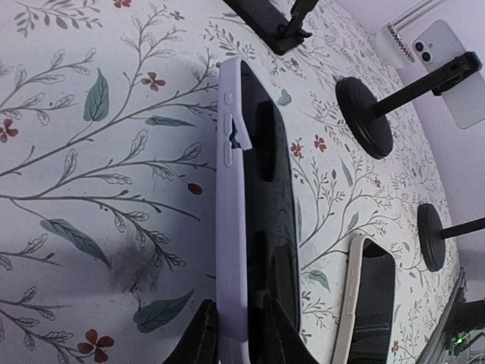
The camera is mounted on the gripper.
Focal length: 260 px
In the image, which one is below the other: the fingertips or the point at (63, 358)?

the point at (63, 358)

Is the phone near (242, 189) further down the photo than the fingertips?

no

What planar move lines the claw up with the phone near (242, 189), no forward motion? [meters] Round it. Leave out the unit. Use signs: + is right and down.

0.00, -0.04

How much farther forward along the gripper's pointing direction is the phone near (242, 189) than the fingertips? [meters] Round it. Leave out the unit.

0.02

